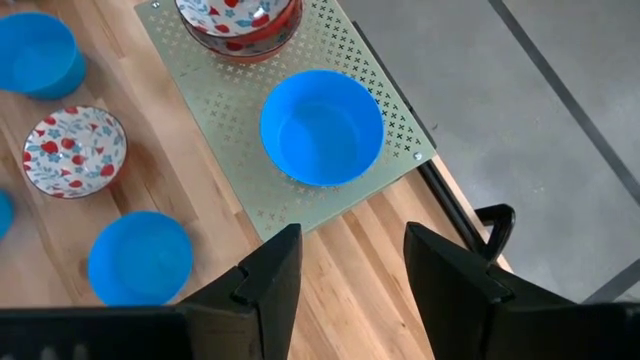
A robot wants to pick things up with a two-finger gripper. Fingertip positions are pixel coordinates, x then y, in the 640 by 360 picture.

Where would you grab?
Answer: [[254, 115], [291, 126]]

